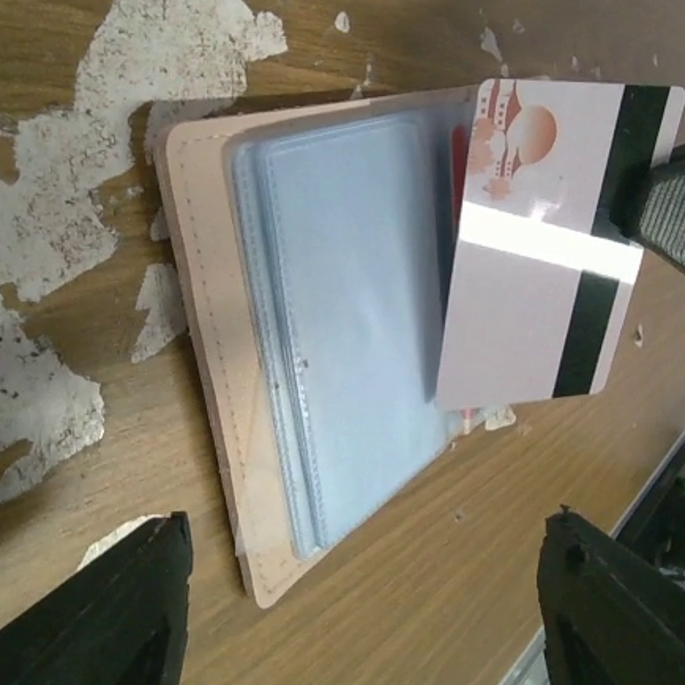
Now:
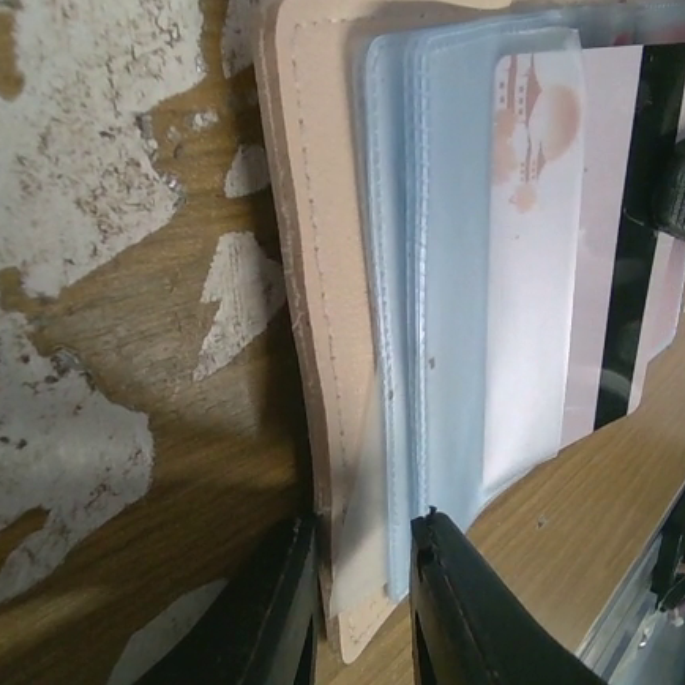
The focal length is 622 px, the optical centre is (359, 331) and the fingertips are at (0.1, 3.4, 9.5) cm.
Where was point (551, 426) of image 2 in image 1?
[441, 420]
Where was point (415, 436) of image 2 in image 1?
[298, 419]
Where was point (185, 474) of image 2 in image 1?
[128, 429]
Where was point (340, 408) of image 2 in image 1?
[229, 394]
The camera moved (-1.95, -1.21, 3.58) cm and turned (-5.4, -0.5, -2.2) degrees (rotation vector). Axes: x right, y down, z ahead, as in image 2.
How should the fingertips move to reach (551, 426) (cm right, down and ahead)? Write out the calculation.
In image 1: (441, 420)
Lens distortion: small
Corrected for the turn = (441, 420) rotated by (5.4, 0.5, 2.2) degrees = (443, 364)
Disparity in x = 443 - 551 = -108 px
Pixels from centre = 443 - 359 = 84 px
Depth = (focal length * move right - pixels from centre * move ahead) / disparity = (622 * (-1.95) - 84 * 3.58) / (-108) = (-1212.9 - 300.72) / (-108) = -1513.62 / (-108) = 14.0 cm
Right of the camera = (x - centre x) * depth / focal length = (551 - 359) * 14.0 / 622 = 4.3 cm
Down from the camera = (y - centre y) * depth / focal length = (426 - 331) * 14.0 / 622 = 2.1 cm
From the fingertips = (right, down, depth) - fingertips = (4.3, 2.1, 14.0) - (0.1, 3.4, 9.5) = (4.2, -1.3, 4.5) cm
Is that point where the fingertips would close? no
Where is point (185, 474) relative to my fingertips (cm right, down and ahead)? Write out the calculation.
In image 1: (128, 429)
Lens distortion: small
Corrected for the turn = (128, 429) rotated by (5.4, 0.5, 2.2) degrees = (134, 361)
Disparity in y = 361 - 474 = -113 px
Pixels from centre = 361 - 331 = 30 px
Depth = (focal length * move down - pixels from centre * move ahead) / disparity = (622 * (-1.21) - 30 * 3.58) / (-113) = (-752.62 - 107.4) / (-113) = -860.02 / (-113) = 7.6 cm
Right of the camera = (x - centre x) * depth / focal length = (185 - 359) * 7.6 / 622 = -2.1 cm
Down from the camera = (y - centre y) * depth / focal length = (474 - 331) * 7.6 / 622 = 1.7 cm
From the fingertips = (right, down, depth) - fingertips = (-2.1, 1.7, 7.6) - (0.1, 3.4, 9.5) = (-2.2, -1.7, -1.9) cm
Is that point where the fingertips would close? no
